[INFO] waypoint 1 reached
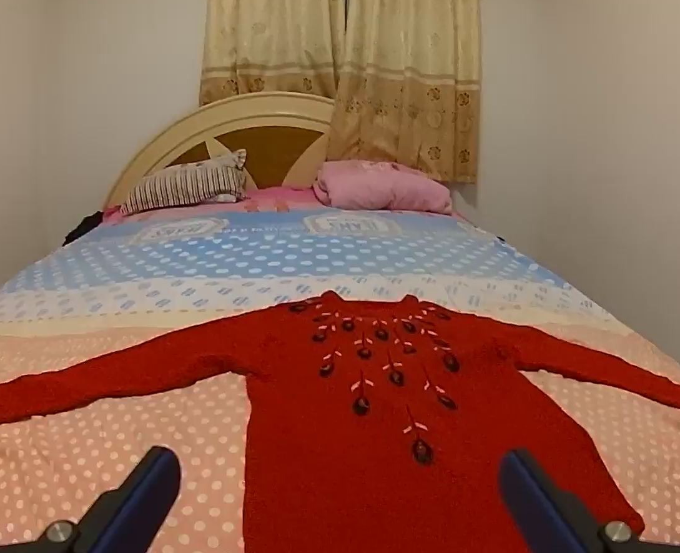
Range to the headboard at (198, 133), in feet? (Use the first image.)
6.1 ft
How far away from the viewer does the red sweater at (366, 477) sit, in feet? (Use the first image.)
1.0 ft
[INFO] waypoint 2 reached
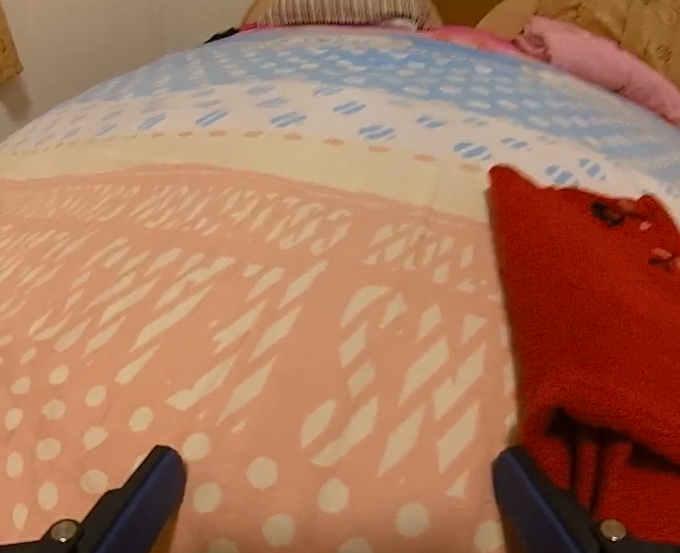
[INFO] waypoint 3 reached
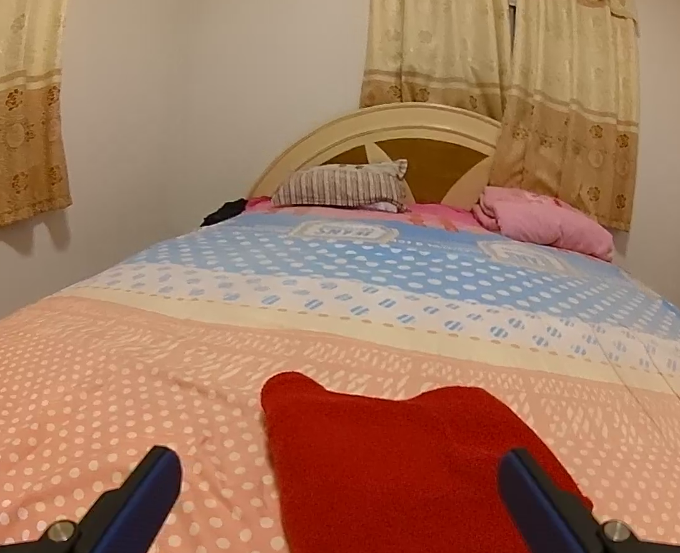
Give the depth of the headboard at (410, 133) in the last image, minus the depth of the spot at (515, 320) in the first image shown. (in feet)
3.9 ft
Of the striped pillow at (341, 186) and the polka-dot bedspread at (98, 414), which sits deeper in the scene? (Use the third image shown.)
the striped pillow
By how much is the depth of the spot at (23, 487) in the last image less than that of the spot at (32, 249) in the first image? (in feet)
5.1 ft
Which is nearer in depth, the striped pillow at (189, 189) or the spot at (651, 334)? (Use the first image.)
the spot at (651, 334)
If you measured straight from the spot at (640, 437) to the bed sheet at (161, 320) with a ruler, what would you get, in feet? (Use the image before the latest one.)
0.6 ft
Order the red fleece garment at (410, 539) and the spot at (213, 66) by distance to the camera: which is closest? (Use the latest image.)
the red fleece garment at (410, 539)
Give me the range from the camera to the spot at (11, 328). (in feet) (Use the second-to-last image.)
0.5 ft
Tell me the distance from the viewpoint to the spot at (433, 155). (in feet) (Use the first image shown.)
6.5 ft
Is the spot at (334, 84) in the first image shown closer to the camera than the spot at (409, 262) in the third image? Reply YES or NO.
NO
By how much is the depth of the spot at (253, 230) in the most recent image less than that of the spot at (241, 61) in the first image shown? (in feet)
1.9 ft
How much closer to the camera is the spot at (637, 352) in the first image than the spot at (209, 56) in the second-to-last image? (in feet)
0.4 ft
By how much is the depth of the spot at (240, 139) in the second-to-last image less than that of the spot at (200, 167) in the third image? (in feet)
6.3 ft
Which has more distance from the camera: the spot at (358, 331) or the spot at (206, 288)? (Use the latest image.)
the spot at (206, 288)
